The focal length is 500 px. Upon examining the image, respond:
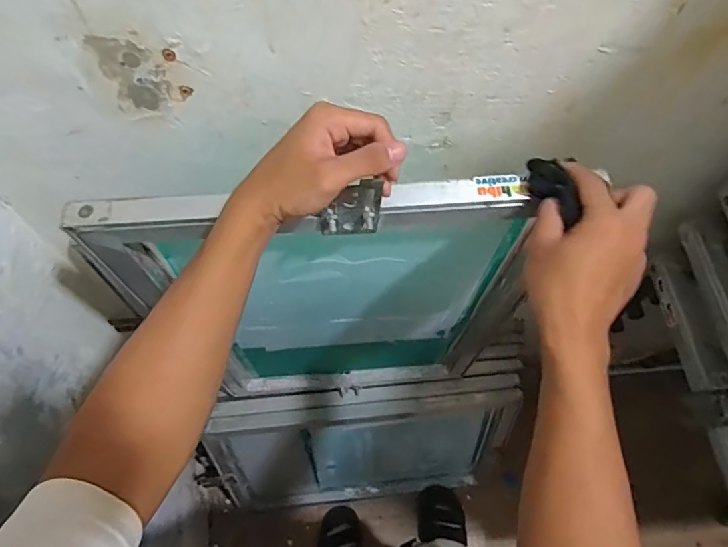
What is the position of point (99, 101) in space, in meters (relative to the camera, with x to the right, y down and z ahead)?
(-0.252, -0.163, 0.475)

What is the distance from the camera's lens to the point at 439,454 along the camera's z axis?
1236 mm

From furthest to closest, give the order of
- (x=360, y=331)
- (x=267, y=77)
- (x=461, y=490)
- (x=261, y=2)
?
(x=461, y=490) > (x=360, y=331) > (x=267, y=77) > (x=261, y=2)

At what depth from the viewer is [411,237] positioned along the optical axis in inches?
20.78

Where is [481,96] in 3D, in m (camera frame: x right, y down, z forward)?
(0.120, -0.181, 0.514)

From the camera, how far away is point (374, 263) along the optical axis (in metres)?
0.592

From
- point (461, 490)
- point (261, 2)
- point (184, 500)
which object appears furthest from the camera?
point (461, 490)

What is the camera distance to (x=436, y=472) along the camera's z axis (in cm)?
130.5

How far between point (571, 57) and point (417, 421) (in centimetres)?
85.0

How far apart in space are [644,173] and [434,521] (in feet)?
3.387

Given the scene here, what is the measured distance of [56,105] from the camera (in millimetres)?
483

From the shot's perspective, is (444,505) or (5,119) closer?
(5,119)

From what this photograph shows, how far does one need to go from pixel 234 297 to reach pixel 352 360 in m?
0.634

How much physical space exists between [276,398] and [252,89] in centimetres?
70.2

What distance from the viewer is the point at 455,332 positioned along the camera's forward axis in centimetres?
84.1

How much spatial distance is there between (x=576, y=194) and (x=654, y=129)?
0.286m

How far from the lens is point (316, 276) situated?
0.606m

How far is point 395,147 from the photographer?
0.368 meters

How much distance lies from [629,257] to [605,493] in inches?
6.59

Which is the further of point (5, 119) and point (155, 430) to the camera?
point (5, 119)

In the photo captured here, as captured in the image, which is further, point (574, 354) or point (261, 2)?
point (261, 2)

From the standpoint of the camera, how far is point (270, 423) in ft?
3.448

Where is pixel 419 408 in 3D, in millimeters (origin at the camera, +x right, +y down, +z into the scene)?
(121, 292, 1085)
